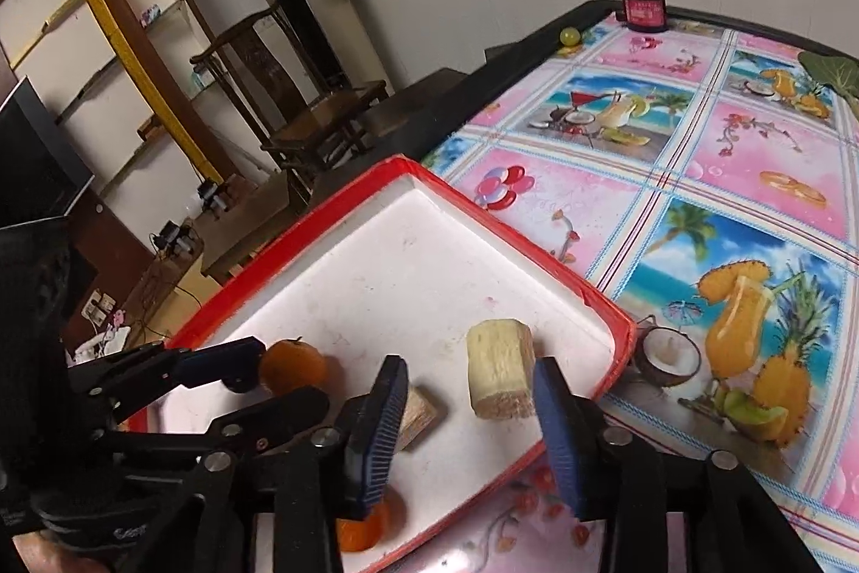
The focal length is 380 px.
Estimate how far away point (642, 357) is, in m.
0.158
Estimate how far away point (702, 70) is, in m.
0.286
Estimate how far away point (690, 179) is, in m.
0.209
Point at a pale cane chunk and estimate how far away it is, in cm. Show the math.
Pixel: (499, 346)
Edges: (499, 320), (503, 419)
Apparent span = sqrt((503 - 499)^2 + (419 - 320)^2) = 99 px
True span ≈ 4.3 cm
Distance from the camera = focal length * true span / apparent span = 380 * 4.3 / 99 = 16.5 cm
